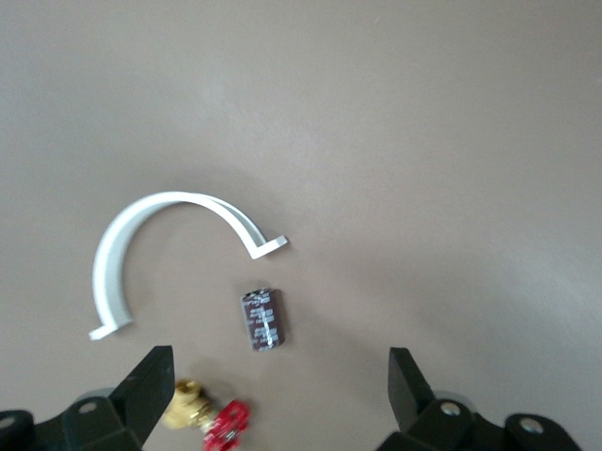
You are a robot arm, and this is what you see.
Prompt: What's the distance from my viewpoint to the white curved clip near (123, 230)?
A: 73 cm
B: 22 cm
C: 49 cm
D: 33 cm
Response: D: 33 cm

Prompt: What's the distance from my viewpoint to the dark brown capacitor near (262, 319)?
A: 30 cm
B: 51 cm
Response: A: 30 cm

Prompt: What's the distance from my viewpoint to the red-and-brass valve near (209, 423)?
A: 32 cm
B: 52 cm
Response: A: 32 cm

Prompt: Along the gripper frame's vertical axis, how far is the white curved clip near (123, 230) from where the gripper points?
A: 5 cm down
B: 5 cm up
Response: B: 5 cm up

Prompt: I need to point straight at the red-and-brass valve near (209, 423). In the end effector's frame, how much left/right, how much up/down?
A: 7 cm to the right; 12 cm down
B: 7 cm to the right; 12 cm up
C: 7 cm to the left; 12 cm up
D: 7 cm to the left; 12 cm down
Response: D: 7 cm to the left; 12 cm down

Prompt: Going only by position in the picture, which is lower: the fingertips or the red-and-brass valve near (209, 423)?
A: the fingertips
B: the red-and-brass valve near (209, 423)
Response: B: the red-and-brass valve near (209, 423)

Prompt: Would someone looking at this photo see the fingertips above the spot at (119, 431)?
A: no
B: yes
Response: B: yes

